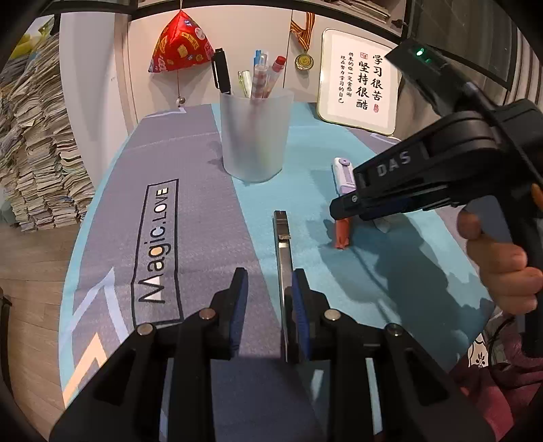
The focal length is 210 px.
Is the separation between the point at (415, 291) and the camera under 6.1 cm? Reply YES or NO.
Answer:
NO
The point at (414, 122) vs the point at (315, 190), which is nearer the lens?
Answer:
the point at (315, 190)
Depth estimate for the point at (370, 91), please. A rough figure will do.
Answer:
~36 cm
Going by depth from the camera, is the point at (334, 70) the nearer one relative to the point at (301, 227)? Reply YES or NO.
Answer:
NO
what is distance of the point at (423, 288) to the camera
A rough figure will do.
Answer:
~15 cm
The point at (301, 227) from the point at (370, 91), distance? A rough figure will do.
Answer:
~39 cm
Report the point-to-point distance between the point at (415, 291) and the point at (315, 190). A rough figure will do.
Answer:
~15 cm
